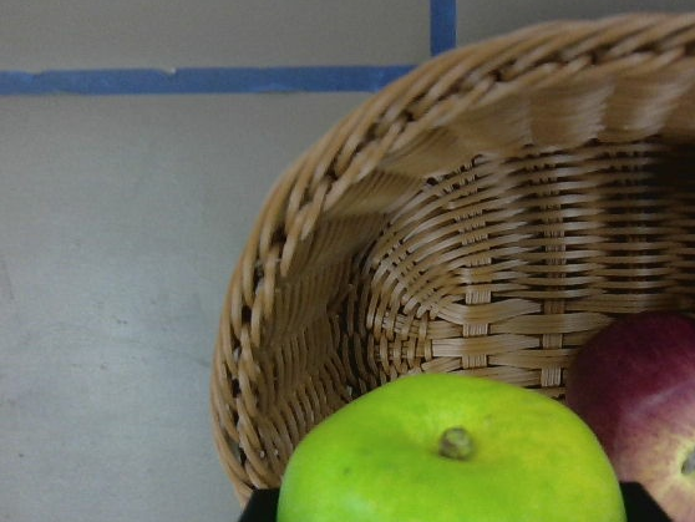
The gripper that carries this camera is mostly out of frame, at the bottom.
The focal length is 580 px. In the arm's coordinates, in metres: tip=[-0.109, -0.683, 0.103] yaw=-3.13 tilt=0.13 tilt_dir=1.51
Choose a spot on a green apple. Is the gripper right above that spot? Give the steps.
Green apple: at (457, 484)
Going straight down, the gripper lands at: (430, 373)
Offset right in the image ~ 0.000 m
Offset up in the image ~ 0.027 m (measured parallel to the ground, though from here the point appears below the landing spot)
Image right, in the arm's axes = (cos(yaw), sin(yaw)) = (cos(-3.13), sin(-3.13)) = (-1.000, -0.012)
Image up, in the arm's axes = (-sin(yaw), cos(yaw)) = (0.012, -1.000)
Move = offset right * image right + offset up * image up = 0.000 * (-1.000, -0.012) + 0.027 * (0.012, -1.000) = (0.000, -0.027) m
New position = tip + move = (-0.109, -0.683) + (0.000, -0.027) = (-0.109, -0.710) m
Distance to move = sqrt(0.000**2 + (-0.027)**2) = 0.027 m
Lined up (within 0.02 m)? 0.027 >= 0.02, so no
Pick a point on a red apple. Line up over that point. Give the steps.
Red apple: at (690, 417)
Going straight down, the gripper lands at: (430, 373)
Offset right in the image ~ 0.081 m
Offset up in the image ~ 0.008 m (measured parallel to the ground, though from here the point appears below the landing spot)
Image right, in the arm's axes = (cos(yaw), sin(yaw)) = (cos(-3.13), sin(-3.13)) = (-1.000, -0.012)
Image up, in the arm's axes = (-sin(yaw), cos(yaw)) = (0.012, -1.000)
Move = offset right * image right + offset up * image up = 0.081 * (-1.000, -0.012) + 0.008 * (0.012, -1.000) = (-0.081, -0.009) m
New position = tip + move = (-0.109, -0.683) + (-0.081, -0.009) = (-0.190, -0.692) m
Distance to move = sqrt((-0.081)**2 + (-0.009)**2) = 0.081 m
Lined up already (within 0.02 m)? 0.081 >= 0.02, so no
